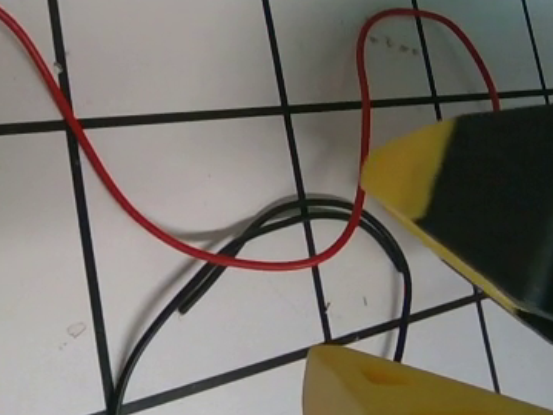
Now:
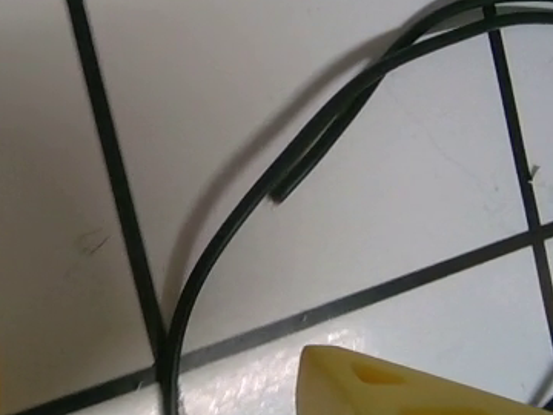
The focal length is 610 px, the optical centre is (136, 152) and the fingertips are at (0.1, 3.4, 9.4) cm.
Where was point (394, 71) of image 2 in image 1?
[250, 241]
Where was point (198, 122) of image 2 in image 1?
[141, 262]
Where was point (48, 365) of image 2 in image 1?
[39, 406]
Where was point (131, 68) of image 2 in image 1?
[107, 227]
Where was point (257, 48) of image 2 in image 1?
[175, 222]
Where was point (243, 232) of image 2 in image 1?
[162, 330]
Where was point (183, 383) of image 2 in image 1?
out of view
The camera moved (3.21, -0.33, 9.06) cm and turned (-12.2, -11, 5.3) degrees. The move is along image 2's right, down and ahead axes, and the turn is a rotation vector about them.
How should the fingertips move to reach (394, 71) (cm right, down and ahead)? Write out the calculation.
Match in image 1: (250, 241)
Lens distortion: small
Without the rotation = (250, 241) rotated by (12.2, 11, -5.3) degrees = (379, 94)
Shift in y = 94 - 71 = 23 px
Pixels from centre = 94 - 152 = -58 px
Depth = (focal length × move down - pixels from centre × move ahead) / shift = (610 × (-0.33) - (-58) × 9.06) / 23 = (-201.3 - (-525.48)) / 23 = 324.18 / 23 = 14.1 cm
Right of the camera = (x - centre x) × depth / focal length = (394 - 136) × 14.1 / 610 = 6.0 cm
Down from the camera = (y - centre y) × depth / focal length = (71 - 152) × 14.1 / 610 = -1.9 cm
From the fingertips = (right, down, depth) - fingertips = (6.0, -1.9, 14.1) - (0.1, 3.4, 9.4) = (5.9, -5.3, 4.7) cm
Between the fingers? no
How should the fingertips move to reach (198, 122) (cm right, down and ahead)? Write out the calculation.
Match in image 1: (141, 262)
Lens distortion: small
Without the rotation = (141, 262) rotated by (12.2, 11, -5.3) degrees = (263, 125)
Shift in x = 263 - 198 = 65 px
Pixels from centre = 263 - 136 = 127 px
Depth = (focal length × move right - pixels from centre × move ahead) / shift = (610 × 3.21 - 127 × 9.06) / 65 = (1958.1 - 1150.62) / 65 = 807.48 / 65 = 12.4 cm
Right of the camera = (x - centre x) × depth / focal length = (198 - 136) × 12.4 / 610 = 1.3 cm
Down from the camera = (y - centre y) × depth / focal length = (122 - 152) × 12.4 / 610 = -0.6 cm
From the fingertips = (right, down, depth) - fingertips = (1.3, -0.6, 12.4) - (0.1, 3.4, 9.4) = (1.2, -4.0, 3.0) cm
Between the fingers? no
